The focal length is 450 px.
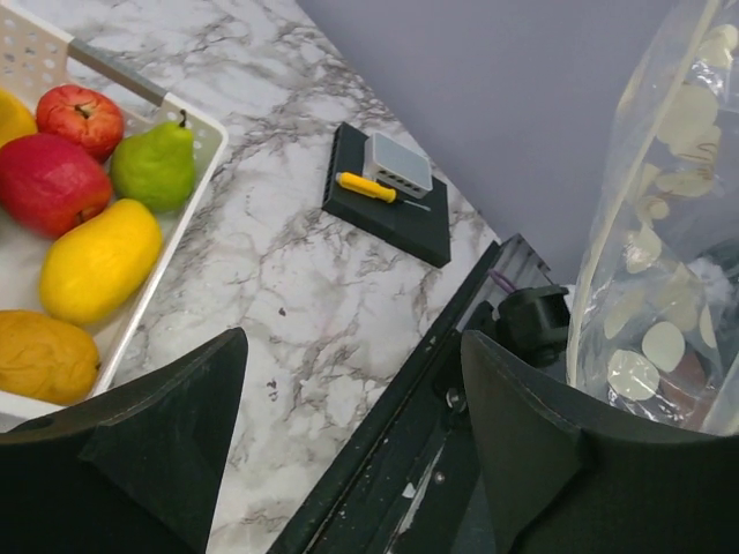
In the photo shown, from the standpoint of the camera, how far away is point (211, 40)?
1.993 ft

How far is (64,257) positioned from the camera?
32.4cm

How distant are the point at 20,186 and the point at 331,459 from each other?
33.8 centimetres

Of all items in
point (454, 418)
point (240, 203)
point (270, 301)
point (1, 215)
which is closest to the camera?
point (1, 215)

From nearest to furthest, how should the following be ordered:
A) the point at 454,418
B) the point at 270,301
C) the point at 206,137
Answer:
the point at 206,137
the point at 270,301
the point at 454,418

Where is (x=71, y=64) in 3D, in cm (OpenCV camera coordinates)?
(-31.4, -22.7, 46.5)

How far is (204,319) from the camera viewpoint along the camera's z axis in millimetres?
421

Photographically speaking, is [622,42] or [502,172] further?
[502,172]

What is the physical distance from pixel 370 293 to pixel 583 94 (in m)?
0.447

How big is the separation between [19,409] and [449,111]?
0.720 metres

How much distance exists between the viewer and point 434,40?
2.397ft

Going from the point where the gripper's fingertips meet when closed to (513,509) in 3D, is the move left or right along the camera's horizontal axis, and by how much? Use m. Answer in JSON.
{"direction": "right", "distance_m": 0.036}

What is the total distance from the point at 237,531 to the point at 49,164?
31.3 centimetres

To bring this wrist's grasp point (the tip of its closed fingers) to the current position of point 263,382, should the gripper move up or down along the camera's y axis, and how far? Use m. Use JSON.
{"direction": "down", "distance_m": 0.075}

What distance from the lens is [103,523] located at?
0.070 meters

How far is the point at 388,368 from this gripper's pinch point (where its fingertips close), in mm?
385

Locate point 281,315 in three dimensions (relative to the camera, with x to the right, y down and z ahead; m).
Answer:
(-0.096, 0.034, 0.471)

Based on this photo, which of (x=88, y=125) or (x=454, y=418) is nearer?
(x=88, y=125)

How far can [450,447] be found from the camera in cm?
52.2

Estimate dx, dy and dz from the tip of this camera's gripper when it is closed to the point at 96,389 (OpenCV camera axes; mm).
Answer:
(-161, 46, 123)

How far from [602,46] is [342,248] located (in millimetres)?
466

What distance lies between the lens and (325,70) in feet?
2.396

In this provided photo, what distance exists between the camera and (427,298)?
62.2 cm

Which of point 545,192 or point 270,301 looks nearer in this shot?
point 270,301

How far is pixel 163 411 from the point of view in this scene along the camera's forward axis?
0.090 m

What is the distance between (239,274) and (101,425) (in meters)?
0.405

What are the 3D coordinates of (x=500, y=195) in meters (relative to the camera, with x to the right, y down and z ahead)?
(0.228, -0.156, 0.809)
